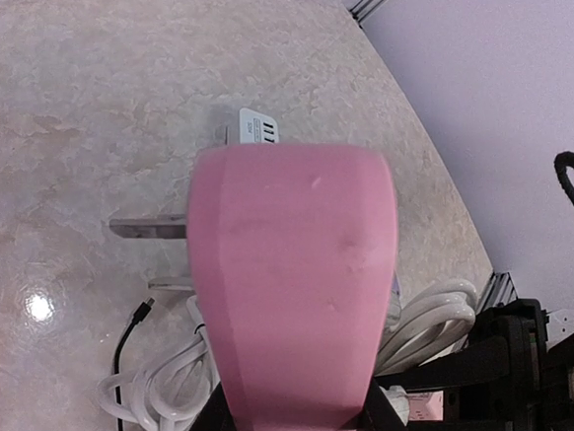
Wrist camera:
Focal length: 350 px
Query: Length of the straight line joining the spot at pixel column 483, row 174 and the spot at pixel column 137, row 353 in meters? Return JSON.
Result: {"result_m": 0.74}
Query: Find the depth of the spot at pixel column 48, row 420. I need it in meters. Return JSON.
Result: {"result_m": 0.19}
Query: what is the distance from camera to the spot at pixel column 483, row 174 minus the distance to the spot at pixel column 137, row 353
I need it in meters. Return JSON.
Result: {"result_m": 0.44}
Query: Which object lies further away from the lens, the spot at pixel column 542, row 240 or the spot at pixel column 389, row 379? Return JSON.
Result: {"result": "spot at pixel column 542, row 240"}
Query: need distance the spot at pixel column 54, row 161 to the spot at pixel column 108, row 118
I need it in meters. Return JSON.
Result: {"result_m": 0.07}
Query: How far away does the spot at pixel column 108, row 118 sit from the point where this was shot in meters? Return JSON.
Result: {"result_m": 0.31}
Query: Tell me if the spot at pixel column 54, row 161 is beyond 0.45 meters from the camera. Return JSON.
Result: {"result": false}
Query: distance the spot at pixel column 542, row 240 and the spot at pixel column 48, row 420
I need it in meters. Return JSON.
Result: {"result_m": 0.88}
